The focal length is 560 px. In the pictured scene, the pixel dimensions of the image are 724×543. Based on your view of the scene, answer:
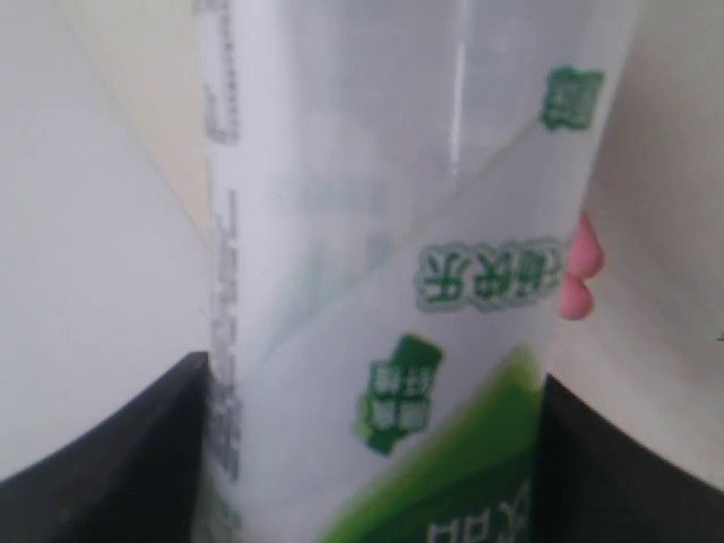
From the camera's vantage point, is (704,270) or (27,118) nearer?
(704,270)

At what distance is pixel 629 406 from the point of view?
1.071 feet

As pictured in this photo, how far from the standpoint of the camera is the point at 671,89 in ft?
0.82

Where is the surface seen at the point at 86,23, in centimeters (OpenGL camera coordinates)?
(-27.2, 22.2, -55.9)

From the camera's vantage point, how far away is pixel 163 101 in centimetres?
52.2

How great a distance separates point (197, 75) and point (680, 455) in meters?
0.44

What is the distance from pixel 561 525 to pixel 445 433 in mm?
23

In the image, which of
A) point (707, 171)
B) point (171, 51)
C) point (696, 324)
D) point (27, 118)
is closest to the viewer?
point (707, 171)

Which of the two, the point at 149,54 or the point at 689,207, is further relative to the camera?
the point at 149,54

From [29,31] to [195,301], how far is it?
31.7cm

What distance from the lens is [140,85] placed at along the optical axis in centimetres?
53.8

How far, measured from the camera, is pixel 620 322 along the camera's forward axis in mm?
310

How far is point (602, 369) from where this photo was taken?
0.33 meters

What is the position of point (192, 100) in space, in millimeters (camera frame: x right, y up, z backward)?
(-147, 128, -491)

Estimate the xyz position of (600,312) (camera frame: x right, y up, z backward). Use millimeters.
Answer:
(135, -37, -316)

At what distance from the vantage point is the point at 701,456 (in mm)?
309

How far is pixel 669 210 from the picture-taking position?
0.888 ft

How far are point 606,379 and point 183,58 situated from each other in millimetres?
407

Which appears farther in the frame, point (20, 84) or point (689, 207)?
point (20, 84)

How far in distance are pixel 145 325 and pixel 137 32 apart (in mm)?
265

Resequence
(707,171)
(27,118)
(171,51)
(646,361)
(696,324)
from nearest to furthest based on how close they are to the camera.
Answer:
(707,171) → (696,324) → (646,361) → (171,51) → (27,118)

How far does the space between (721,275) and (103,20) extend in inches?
21.53

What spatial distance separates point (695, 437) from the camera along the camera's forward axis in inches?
12.10
